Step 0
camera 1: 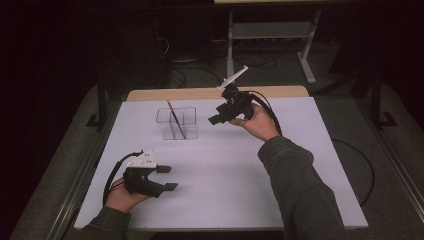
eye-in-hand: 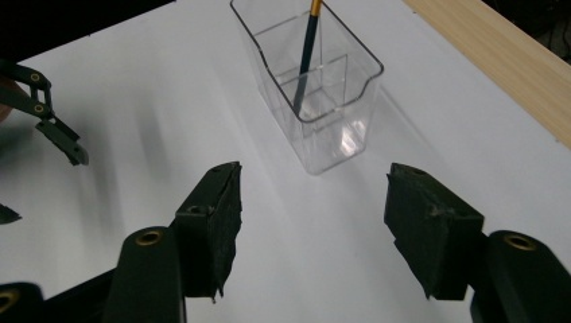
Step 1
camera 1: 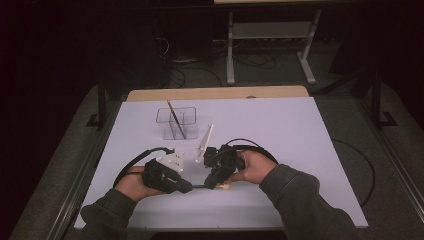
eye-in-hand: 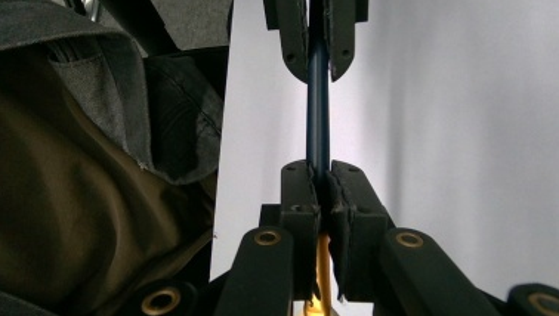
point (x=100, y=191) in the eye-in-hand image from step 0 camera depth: 28.4 centimetres.
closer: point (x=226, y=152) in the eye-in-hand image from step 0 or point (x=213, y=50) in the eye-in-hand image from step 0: Point (x=226, y=152) in the eye-in-hand image from step 0.
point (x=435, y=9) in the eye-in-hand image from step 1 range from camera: 20.2 centimetres.
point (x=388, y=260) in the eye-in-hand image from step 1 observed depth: 6.4 centimetres.
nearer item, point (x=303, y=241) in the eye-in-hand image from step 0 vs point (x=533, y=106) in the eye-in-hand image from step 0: Point (x=303, y=241) in the eye-in-hand image from step 0.
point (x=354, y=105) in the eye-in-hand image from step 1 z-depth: 20.3 centimetres.
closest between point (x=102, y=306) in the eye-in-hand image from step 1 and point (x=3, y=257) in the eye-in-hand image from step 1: Point (x=3, y=257) in the eye-in-hand image from step 1.
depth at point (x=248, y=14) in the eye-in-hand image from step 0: 23.8 centimetres.
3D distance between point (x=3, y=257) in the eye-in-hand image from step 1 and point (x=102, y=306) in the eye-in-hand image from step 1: 9.0 centimetres.
